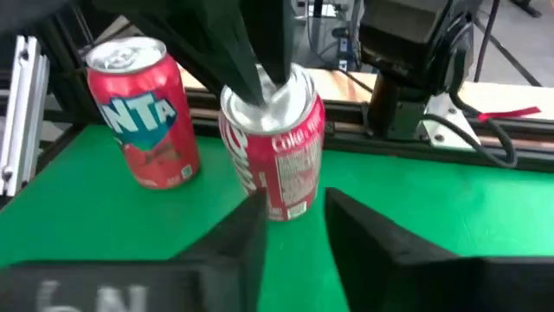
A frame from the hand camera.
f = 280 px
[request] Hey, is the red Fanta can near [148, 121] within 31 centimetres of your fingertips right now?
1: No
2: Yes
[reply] 2
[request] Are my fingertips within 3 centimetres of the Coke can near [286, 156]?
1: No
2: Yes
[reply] 1
